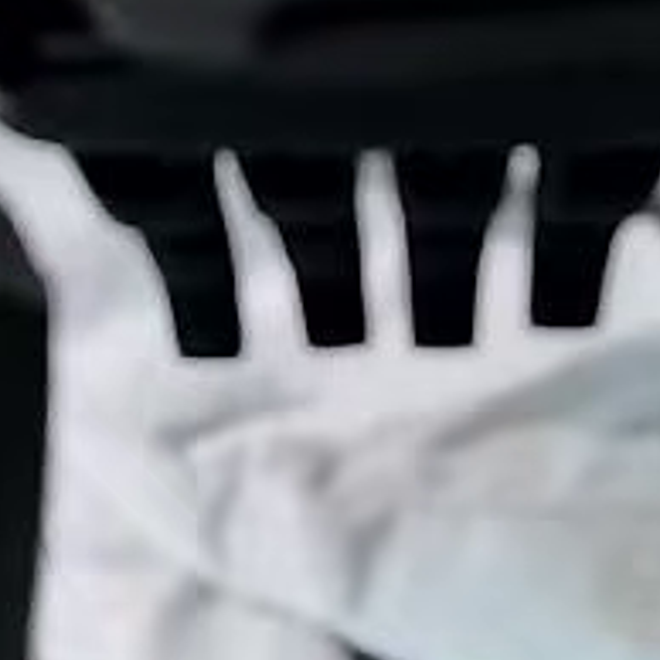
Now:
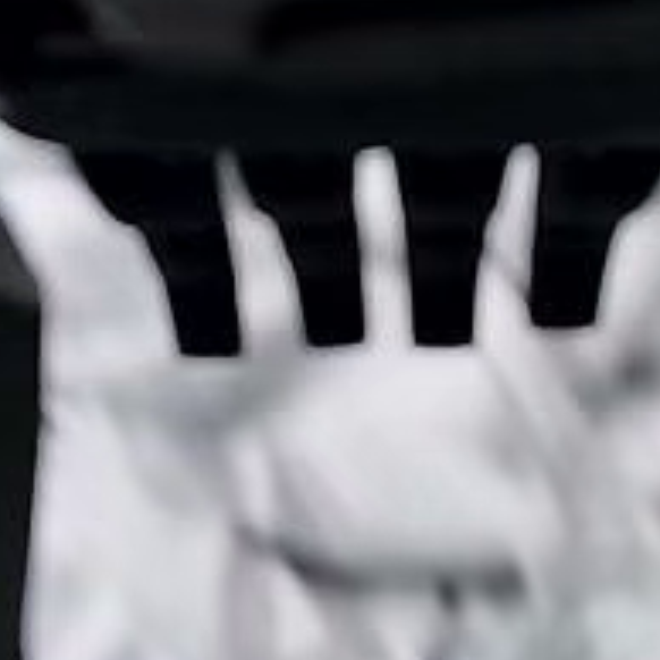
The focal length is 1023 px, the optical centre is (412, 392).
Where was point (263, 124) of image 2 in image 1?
on the gripper
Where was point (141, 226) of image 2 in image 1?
on the gripper
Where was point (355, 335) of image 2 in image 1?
on the gripper
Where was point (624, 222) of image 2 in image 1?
on the gripper
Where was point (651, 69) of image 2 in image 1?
on the gripper
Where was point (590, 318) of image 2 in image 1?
on the gripper
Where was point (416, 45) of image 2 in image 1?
on the gripper
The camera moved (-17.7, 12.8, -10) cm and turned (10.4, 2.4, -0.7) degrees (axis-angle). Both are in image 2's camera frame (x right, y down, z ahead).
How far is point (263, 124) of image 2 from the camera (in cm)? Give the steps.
In image 1: it moves with the camera, so can't triangulate
Estimated depth: about 6.5 cm
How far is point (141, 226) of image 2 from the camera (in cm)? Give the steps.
In image 1: it moves with the camera, so can't triangulate
Estimated depth: about 11.4 cm
